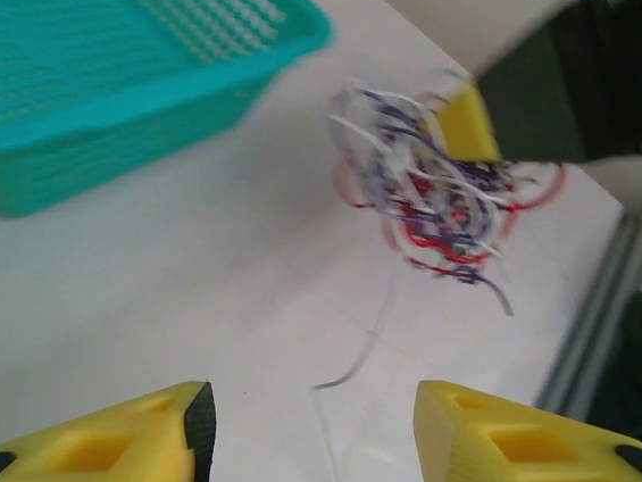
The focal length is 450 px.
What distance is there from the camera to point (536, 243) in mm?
449

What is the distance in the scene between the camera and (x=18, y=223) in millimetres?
252

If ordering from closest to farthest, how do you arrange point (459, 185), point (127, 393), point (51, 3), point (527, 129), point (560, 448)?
point (560, 448), point (527, 129), point (459, 185), point (127, 393), point (51, 3)

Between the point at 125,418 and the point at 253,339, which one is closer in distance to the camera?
the point at 125,418

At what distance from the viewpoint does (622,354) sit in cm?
39.8

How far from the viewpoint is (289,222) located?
336 mm

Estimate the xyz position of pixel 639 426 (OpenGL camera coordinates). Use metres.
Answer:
(0.250, -0.146, -0.358)

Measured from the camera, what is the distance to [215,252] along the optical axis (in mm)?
295

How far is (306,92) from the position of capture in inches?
17.09

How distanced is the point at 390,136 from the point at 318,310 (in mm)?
136

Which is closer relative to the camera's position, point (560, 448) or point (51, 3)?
point (560, 448)

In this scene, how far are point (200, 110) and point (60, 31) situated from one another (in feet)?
0.56

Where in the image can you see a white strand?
[357,363]

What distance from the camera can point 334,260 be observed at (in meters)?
0.33

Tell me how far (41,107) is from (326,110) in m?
0.24

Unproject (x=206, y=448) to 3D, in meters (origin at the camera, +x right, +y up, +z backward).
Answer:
(-0.023, -0.042, -0.090)

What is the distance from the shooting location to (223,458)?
0.23m

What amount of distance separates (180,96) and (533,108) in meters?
0.16
